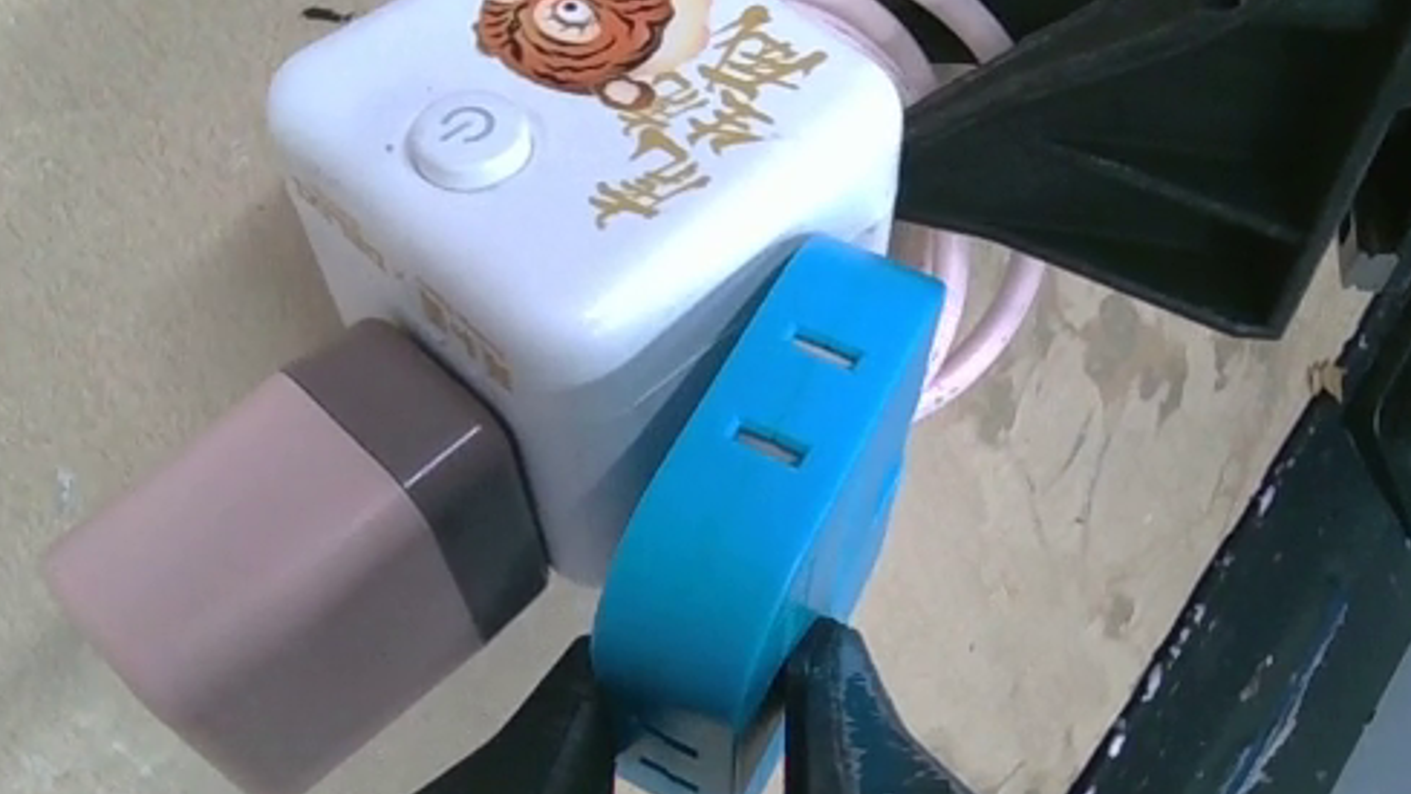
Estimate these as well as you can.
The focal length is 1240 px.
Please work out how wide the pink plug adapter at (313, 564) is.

0.043 metres

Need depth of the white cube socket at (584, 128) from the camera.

0.133 metres

